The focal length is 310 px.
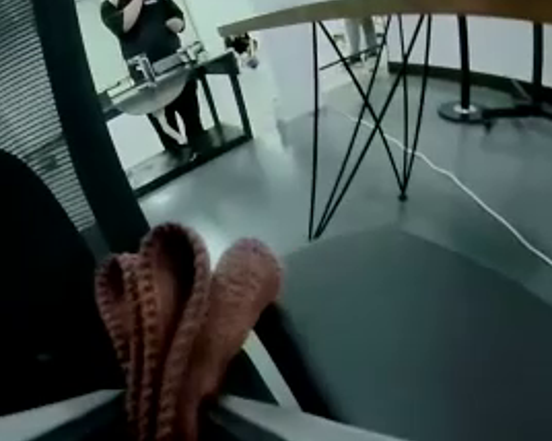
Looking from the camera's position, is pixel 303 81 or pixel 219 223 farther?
pixel 303 81

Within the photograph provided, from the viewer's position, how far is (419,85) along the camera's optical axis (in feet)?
6.97

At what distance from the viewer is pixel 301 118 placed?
2055 millimetres

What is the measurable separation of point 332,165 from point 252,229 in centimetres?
53.1

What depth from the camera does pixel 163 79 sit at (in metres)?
1.55

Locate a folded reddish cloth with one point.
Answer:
(171, 316)

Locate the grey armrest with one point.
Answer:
(470, 328)

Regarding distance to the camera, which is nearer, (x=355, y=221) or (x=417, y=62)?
(x=355, y=221)

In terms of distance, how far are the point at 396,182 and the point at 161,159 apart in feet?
4.51

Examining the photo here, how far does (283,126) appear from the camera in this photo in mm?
2016

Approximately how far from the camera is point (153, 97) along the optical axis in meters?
1.53

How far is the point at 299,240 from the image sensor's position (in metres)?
1.16

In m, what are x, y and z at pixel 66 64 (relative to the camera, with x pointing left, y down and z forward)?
(0.150, -0.125, 0.189)

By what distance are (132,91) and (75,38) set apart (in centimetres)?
153.0

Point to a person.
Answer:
(145, 19)

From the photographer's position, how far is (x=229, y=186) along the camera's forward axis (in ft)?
5.14

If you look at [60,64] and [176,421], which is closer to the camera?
[176,421]

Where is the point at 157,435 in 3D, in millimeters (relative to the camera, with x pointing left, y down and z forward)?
(29, 61, 72)

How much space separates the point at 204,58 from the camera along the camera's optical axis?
5.620 ft

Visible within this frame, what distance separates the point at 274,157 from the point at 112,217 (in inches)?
59.79
